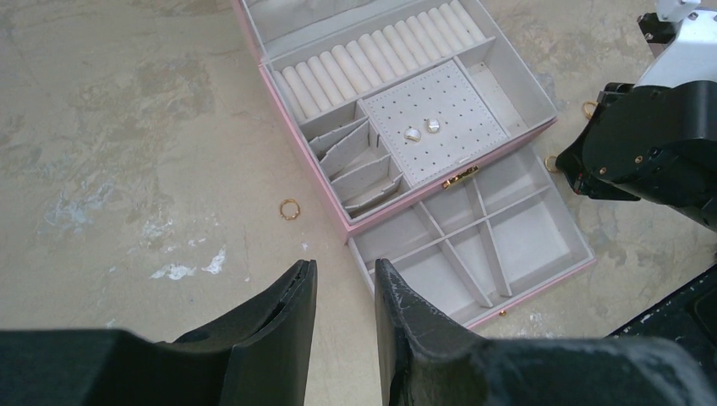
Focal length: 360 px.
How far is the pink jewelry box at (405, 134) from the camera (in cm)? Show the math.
Real span: about 23.1 cm
Edges: (314, 183), (529, 69)
Span in the image = sqrt((529 - 314)^2 + (183 - 69)^2) = 243 px
Distance = focal length * real span / span in the image = 360 * 23.1 / 243 = 34.2 cm
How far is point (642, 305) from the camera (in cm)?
38.6
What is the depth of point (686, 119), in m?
0.18
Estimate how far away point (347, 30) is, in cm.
34.2
